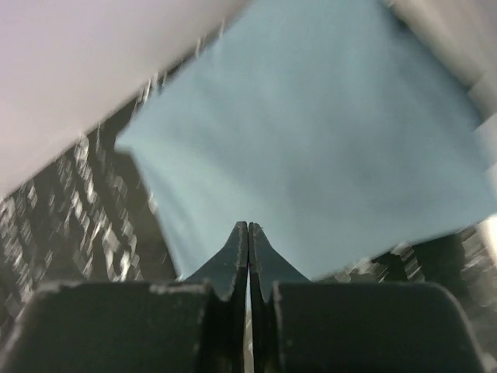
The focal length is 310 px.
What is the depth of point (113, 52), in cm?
29.3
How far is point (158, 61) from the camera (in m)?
0.329
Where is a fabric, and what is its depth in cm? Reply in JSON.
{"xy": [318, 127], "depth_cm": 25.2}
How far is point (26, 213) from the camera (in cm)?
46.8
